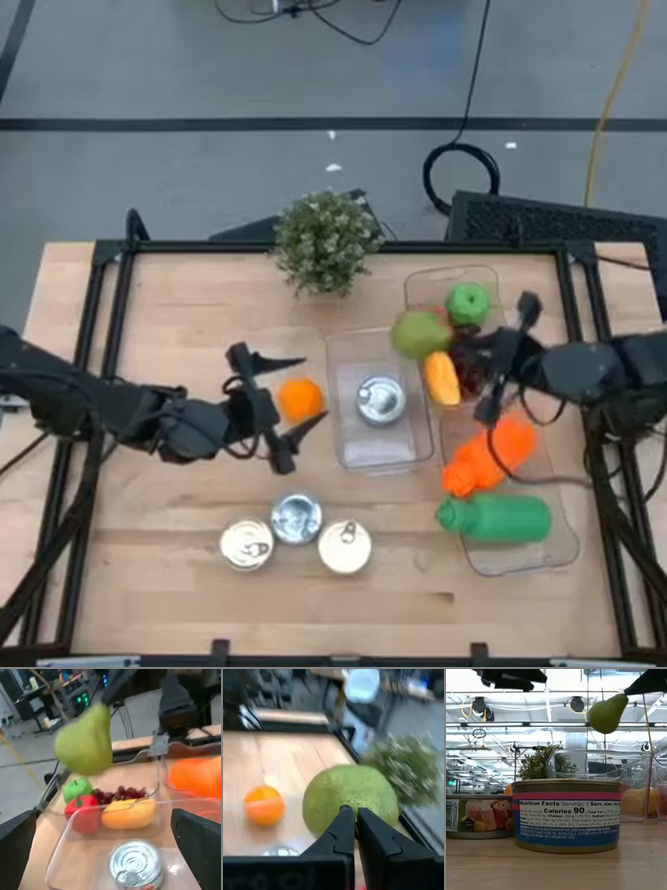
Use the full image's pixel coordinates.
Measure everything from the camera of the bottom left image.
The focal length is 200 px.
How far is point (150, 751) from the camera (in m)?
0.61
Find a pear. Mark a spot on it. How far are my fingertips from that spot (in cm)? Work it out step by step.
Where the fingertips would meet: pixel (103, 816), depth ≈ 11.0 cm
Pear: pixel (85, 741), depth ≈ 25.2 cm
Ahead = object depth - fingertip depth = 25.2 - 11.0 = 14.2 cm
Right of the fingertips ≈ -1.0 cm
Down from the fingertips ≈ -6.9 cm
Straight-line distance = sqrt(ahead^2 + right^2 + down^2) = sqrt(14.2^2 + (-1.0)^2 + (-6.9)^2) = 15.8 cm
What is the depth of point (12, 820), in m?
0.09
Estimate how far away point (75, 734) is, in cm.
25.9
